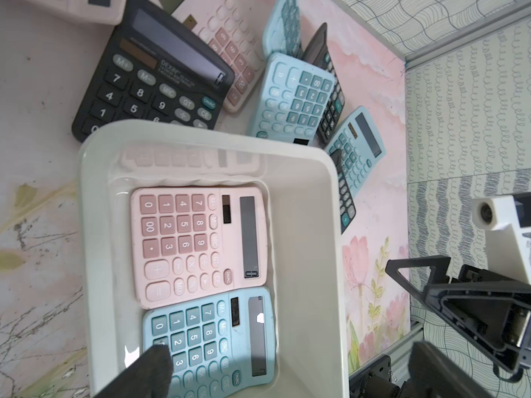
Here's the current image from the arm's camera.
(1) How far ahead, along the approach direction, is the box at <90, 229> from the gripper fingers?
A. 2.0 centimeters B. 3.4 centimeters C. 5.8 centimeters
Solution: C.
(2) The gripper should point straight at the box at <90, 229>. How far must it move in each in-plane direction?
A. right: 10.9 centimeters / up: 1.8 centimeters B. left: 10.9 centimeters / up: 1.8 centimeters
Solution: B.
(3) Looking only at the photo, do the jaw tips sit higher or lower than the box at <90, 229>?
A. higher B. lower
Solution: B.
